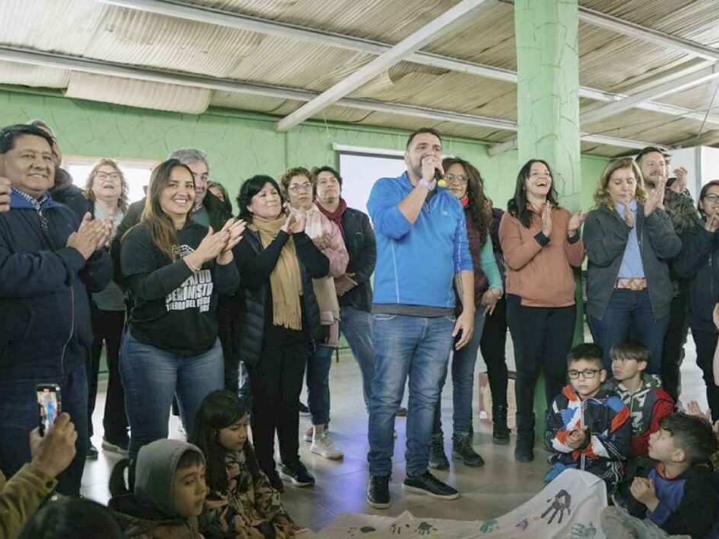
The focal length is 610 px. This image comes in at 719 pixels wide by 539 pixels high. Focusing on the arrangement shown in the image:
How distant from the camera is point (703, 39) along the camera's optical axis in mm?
5409

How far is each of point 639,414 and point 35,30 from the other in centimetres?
461

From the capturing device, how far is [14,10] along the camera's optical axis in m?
4.13

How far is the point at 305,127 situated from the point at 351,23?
2.34m

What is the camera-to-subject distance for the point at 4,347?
1.67m

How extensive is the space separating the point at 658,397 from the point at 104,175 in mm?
2917

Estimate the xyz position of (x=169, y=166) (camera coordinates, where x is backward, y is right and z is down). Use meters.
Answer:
(-2.22, -0.69, -0.37)

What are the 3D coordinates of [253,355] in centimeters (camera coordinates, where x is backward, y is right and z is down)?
(-250, -44, 35)

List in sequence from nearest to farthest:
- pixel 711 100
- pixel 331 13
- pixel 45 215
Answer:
pixel 45 215 → pixel 331 13 → pixel 711 100

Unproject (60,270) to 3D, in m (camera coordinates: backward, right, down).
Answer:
(-1.72, -0.84, 0.00)

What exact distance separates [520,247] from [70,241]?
2032mm

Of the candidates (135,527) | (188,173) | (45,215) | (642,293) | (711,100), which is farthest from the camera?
(711,100)

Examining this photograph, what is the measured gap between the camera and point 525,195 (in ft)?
10.2

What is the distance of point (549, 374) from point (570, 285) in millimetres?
456

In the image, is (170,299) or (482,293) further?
(482,293)

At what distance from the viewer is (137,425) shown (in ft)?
6.91

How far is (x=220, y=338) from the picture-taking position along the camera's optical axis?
2.93 metres

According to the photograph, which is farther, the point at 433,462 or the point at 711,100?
the point at 711,100

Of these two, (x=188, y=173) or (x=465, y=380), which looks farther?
(x=465, y=380)

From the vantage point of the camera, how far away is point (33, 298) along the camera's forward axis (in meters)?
1.72

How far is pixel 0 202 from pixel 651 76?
6.48 m

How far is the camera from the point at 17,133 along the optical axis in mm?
1795

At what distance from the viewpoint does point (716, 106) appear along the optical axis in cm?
764
